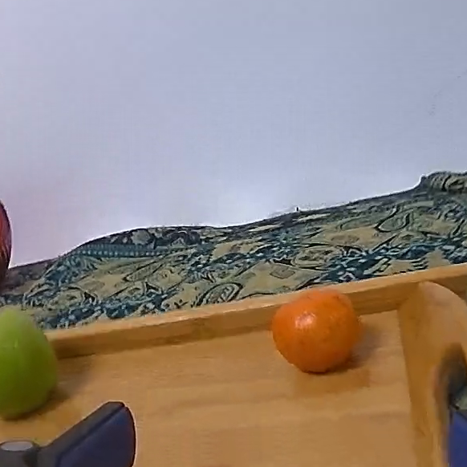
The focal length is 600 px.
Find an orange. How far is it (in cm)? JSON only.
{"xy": [317, 331], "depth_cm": 27.9}
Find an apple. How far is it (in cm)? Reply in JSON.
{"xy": [6, 353], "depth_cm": 29.7}
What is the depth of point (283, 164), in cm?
69.2
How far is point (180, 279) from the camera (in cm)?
48.4
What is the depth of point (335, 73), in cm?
64.6
